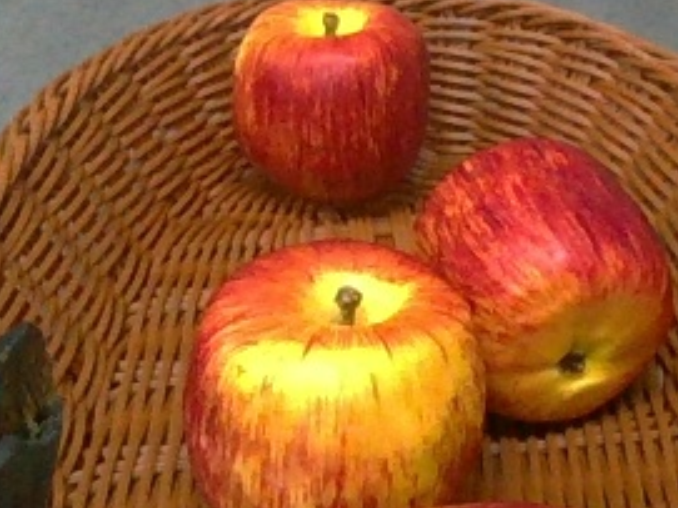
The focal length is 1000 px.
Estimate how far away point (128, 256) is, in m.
0.330
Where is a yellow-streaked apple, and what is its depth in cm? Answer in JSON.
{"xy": [333, 396], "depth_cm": 20.6}
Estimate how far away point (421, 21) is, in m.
0.392
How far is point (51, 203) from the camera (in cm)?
30.1
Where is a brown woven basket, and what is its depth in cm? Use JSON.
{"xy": [63, 188], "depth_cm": 30.9}
